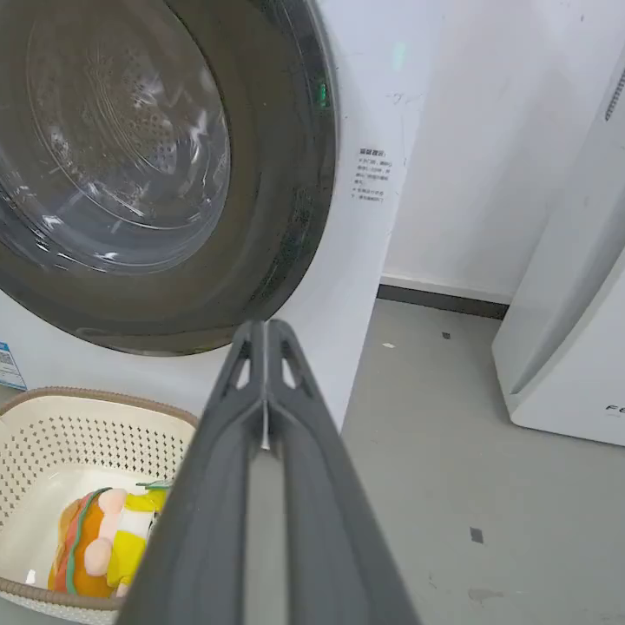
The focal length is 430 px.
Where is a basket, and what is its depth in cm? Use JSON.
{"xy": [75, 441], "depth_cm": 62.3}
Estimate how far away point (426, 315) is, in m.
1.00
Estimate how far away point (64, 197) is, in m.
0.52
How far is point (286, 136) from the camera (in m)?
0.33
